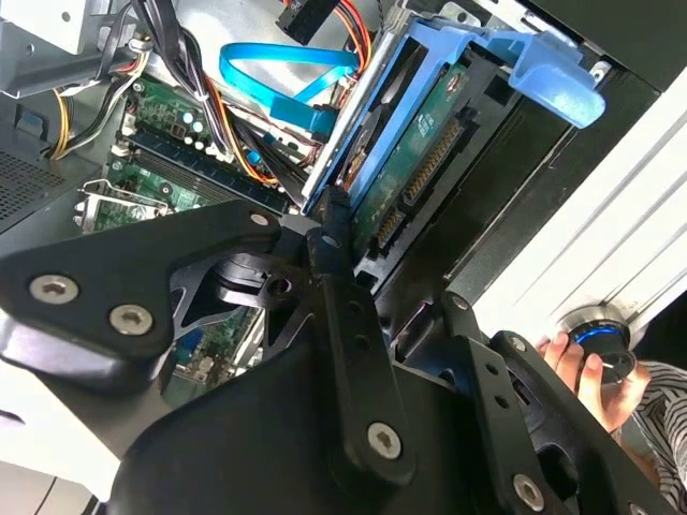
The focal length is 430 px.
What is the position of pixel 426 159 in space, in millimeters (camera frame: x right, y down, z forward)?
(24, -27, 119)

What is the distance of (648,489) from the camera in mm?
83

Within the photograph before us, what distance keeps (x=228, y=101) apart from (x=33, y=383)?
322mm

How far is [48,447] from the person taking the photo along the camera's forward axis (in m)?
0.065

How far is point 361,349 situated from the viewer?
79mm

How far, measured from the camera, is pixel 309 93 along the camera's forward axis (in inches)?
10.68

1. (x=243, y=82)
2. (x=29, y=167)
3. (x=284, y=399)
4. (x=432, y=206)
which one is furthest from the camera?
(x=29, y=167)

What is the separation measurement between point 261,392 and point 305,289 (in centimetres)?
3.9

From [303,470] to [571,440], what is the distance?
65 mm

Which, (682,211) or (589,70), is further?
(682,211)

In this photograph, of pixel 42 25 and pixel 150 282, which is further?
pixel 42 25

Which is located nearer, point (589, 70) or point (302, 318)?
point (302, 318)

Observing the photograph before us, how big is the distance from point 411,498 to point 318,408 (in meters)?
0.020

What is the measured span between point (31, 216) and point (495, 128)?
1.023 ft

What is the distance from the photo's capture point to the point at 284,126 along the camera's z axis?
0.284 metres

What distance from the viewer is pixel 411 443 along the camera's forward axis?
0.065 meters

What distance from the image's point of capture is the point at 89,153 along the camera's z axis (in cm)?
36.4

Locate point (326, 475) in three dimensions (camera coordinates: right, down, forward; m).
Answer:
(-0.002, 0.032, 0.062)

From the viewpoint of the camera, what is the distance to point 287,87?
33.8 centimetres

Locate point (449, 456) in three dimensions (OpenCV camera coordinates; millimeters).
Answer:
(19, 35, 74)

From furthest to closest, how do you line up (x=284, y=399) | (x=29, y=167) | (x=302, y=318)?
(x=29, y=167)
(x=302, y=318)
(x=284, y=399)

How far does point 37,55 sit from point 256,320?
8.79 inches

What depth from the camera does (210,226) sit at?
97mm
